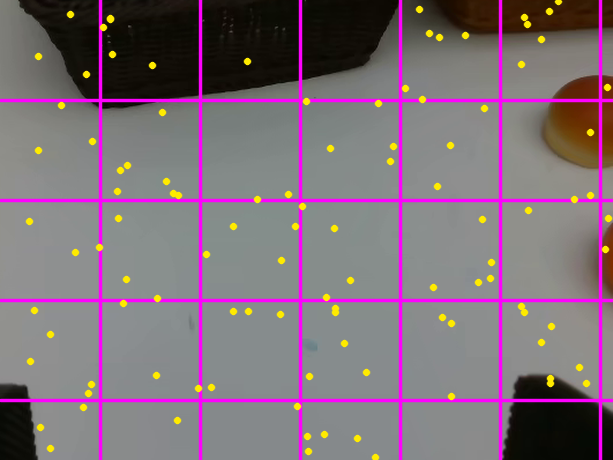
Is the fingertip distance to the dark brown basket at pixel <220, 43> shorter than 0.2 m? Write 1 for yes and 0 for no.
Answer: 0
